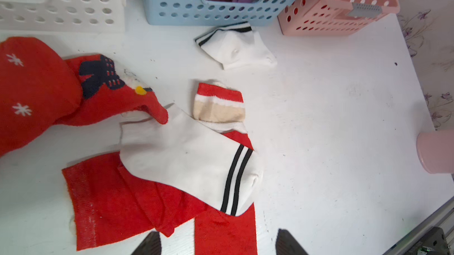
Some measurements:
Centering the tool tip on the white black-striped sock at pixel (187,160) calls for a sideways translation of 0.04 m left.
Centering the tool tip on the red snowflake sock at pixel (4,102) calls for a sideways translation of 0.18 m left.
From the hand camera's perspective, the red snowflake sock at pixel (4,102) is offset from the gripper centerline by 0.04 m up.
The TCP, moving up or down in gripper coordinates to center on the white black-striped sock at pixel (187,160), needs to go 0.03 m down.
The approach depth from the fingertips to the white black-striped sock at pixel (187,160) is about 0.11 m.
